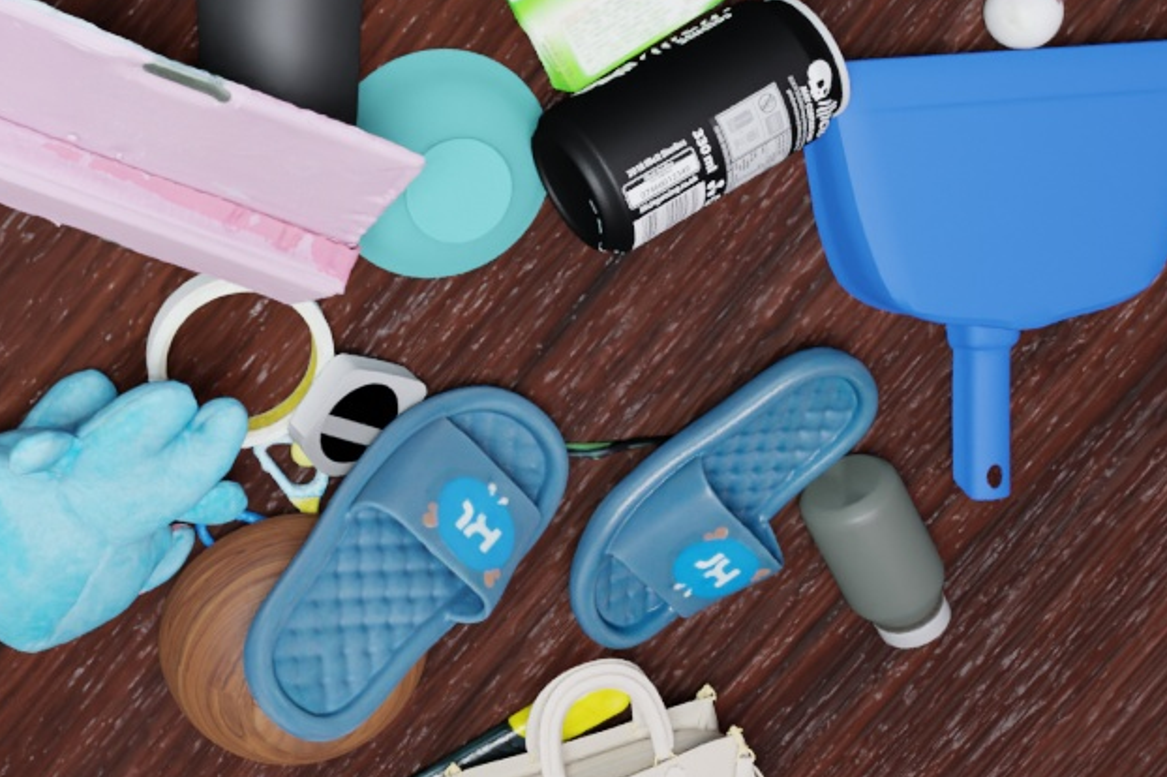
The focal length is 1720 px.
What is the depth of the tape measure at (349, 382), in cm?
89.0
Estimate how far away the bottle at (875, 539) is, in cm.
98.1
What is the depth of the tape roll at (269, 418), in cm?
87.7
